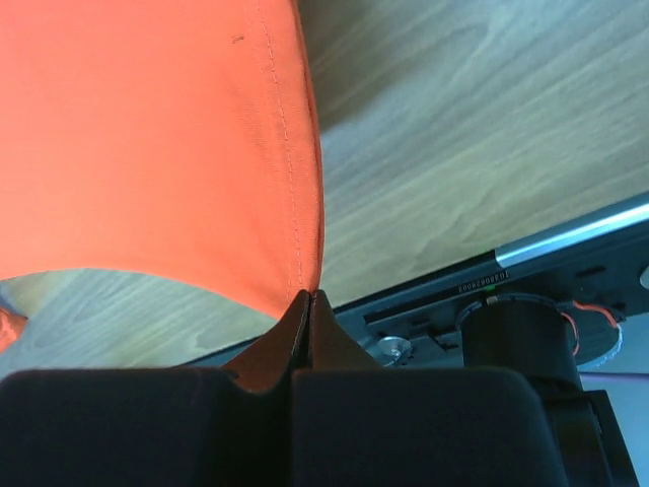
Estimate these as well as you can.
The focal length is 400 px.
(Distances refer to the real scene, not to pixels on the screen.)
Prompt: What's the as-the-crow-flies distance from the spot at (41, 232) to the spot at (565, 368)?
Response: 35.4cm

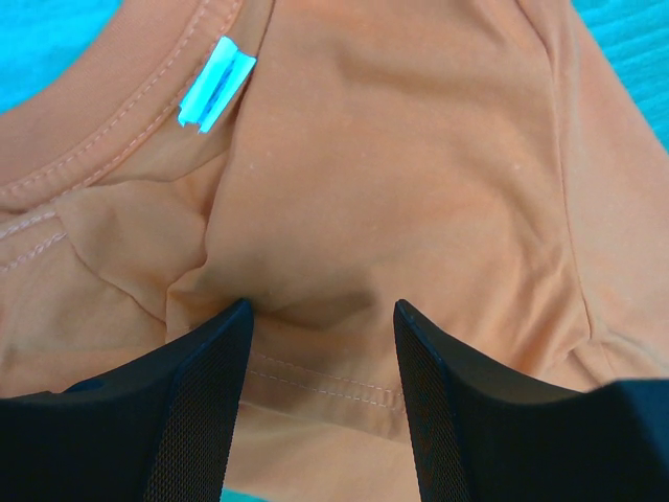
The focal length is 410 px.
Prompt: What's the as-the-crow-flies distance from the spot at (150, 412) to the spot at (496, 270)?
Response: 15.0cm

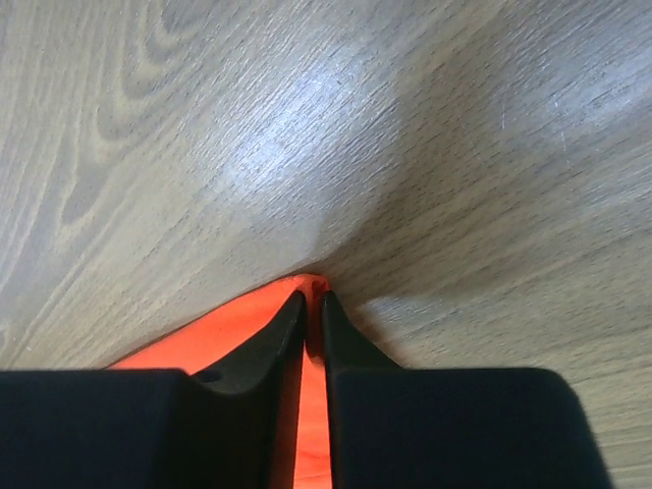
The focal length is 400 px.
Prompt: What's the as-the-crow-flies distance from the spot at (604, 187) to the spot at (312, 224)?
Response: 8.3cm

